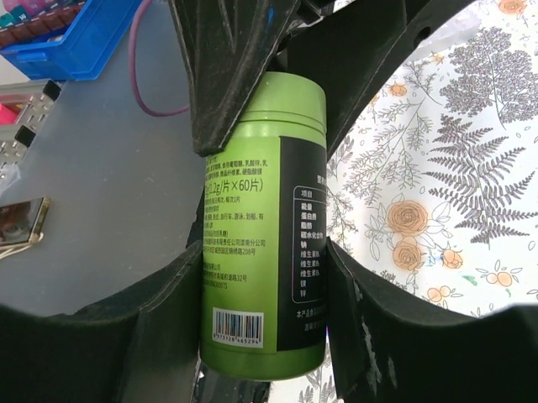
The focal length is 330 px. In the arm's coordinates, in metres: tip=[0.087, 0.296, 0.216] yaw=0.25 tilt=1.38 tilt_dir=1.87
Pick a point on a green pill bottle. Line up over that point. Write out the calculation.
Green pill bottle: pixel (264, 301)
Where the gripper would land: (266, 247)
Error right in the image ≈ 0.009 m
Error up in the image ≈ -0.031 m
Image right, in the arm's axes = (cos(yaw), sin(yaw)) = (cos(0.25), sin(0.25)) = (0.969, 0.247)
Image up, in the arm's axes = (-sin(yaw), cos(yaw)) = (-0.247, 0.969)
Move = error right × image right + error up × image up = 0.009 × (0.969, 0.247) + (-0.031) × (-0.247, 0.969) = (0.016, -0.028) m
New position = tip + move = (0.087, 0.296) + (0.016, -0.028) = (0.103, 0.268) m
Distance to move = √(0.016² + (-0.028)²) = 0.032 m
Lined up already (within 0.02 m)? 0.032 ≥ 0.02, so no
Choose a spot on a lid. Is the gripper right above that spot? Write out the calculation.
Lid: pixel (292, 96)
Where the gripper would land: (266, 247)
Error right in the image ≈ 0.024 m
Error up in the image ≈ 0.035 m
Image right, in the arm's axes = (cos(yaw), sin(yaw)) = (cos(0.25), sin(0.25)) = (0.969, 0.247)
Image up, in the arm's axes = (-sin(yaw), cos(yaw)) = (-0.247, 0.969)
Move = error right × image right + error up × image up = 0.024 × (0.969, 0.247) + 0.035 × (-0.247, 0.969) = (0.015, 0.040) m
New position = tip + move = (0.087, 0.296) + (0.015, 0.040) = (0.102, 0.336) m
Distance to move = √(0.015² + 0.040²) = 0.043 m
Lined up (within 0.02 m)? 0.043 ≥ 0.02, so no
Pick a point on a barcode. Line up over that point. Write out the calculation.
Barcode: pixel (236, 327)
Where the gripper would land: (266, 247)
Error right in the image ≈ -0.001 m
Error up in the image ≈ -0.038 m
Image right, in the arm's axes = (cos(yaw), sin(yaw)) = (cos(0.25), sin(0.25)) = (0.969, 0.247)
Image up, in the arm's axes = (-sin(yaw), cos(yaw)) = (-0.247, 0.969)
Move = error right × image right + error up × image up = -0.001 × (0.969, 0.247) + (-0.038) × (-0.247, 0.969) = (0.008, -0.037) m
New position = tip + move = (0.087, 0.296) + (0.008, -0.037) = (0.095, 0.259) m
Distance to move = √(0.008² + (-0.037)²) = 0.038 m
Lined up already (within 0.02 m)? 0.038 ≥ 0.02, so no
